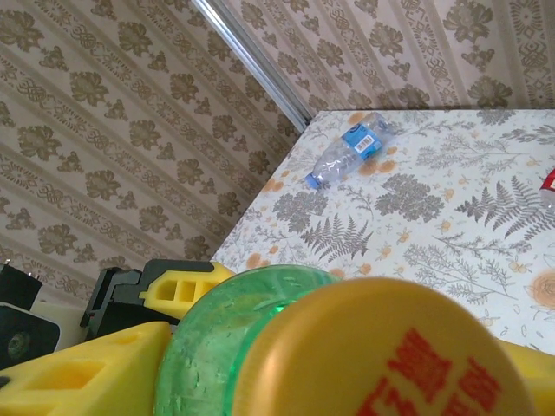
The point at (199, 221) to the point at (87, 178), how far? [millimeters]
Roughly 273 mm in a straight line.
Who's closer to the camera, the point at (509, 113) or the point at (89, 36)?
The point at (509, 113) sits closer.
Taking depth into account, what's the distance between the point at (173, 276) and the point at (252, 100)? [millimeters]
About 774 mm apart.
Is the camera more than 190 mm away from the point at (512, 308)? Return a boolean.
True
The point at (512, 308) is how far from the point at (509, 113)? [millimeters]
~325 mm
